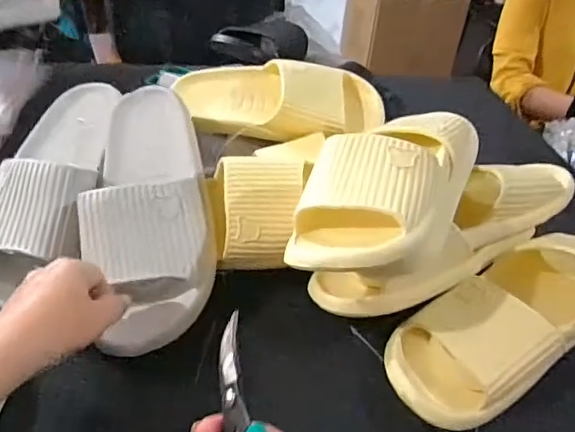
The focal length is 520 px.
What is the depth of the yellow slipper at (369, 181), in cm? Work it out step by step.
Opposite edges: (284, 261), (470, 123)
Real span across the view ≈ 19.9 cm
Span in pixels = √((470 − 284)² + (261 − 123)²) = 232 px
Depth = focal length × real span / span in pixels = 520 × 19.9 / 232 = 44.6 cm
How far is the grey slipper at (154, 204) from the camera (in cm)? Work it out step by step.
Opposite edges: (125, 94), (168, 344)
Real span across the view ≈ 23.7 cm
Span in pixels = √((168 − 125)² + (344 − 94)²) = 254 px
Depth = focal length × real span / span in pixels = 520 × 23.7 / 254 = 48.5 cm
